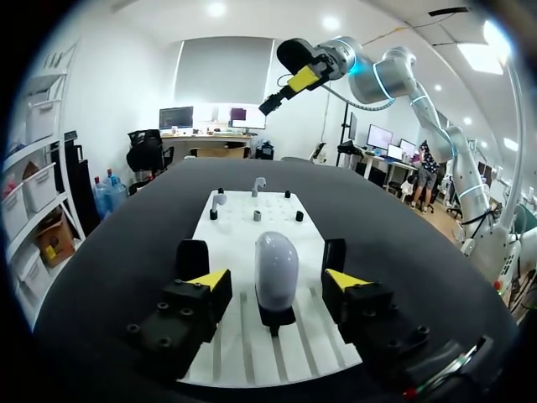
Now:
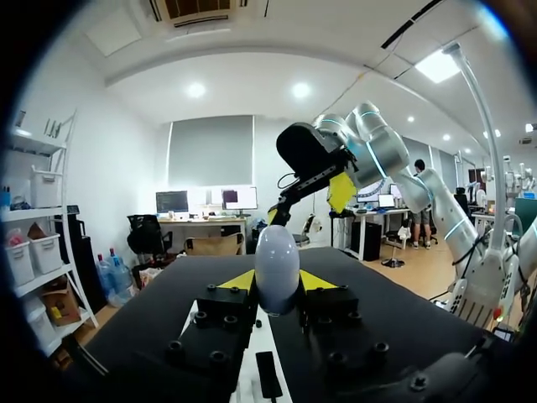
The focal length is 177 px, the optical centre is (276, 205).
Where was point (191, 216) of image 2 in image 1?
[195, 131]
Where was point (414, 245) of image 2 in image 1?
[411, 205]
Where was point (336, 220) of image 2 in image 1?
[342, 155]
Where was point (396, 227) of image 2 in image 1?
[399, 181]
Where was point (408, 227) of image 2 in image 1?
[411, 184]
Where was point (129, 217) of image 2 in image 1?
[130, 135]
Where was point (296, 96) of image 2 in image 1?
[324, 27]
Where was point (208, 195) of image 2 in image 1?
[215, 112]
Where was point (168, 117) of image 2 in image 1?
[179, 36]
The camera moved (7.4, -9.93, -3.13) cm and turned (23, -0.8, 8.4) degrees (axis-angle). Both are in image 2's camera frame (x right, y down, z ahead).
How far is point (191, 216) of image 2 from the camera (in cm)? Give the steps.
Match in image 1: (195, 131)
Lens distortion: too large to triangulate
Depth by eye ≈ 240.4 cm
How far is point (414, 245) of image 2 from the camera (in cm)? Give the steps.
Match in image 1: (411, 205)
Lens distortion: too large to triangulate
Depth by eye ≈ 236.3 cm
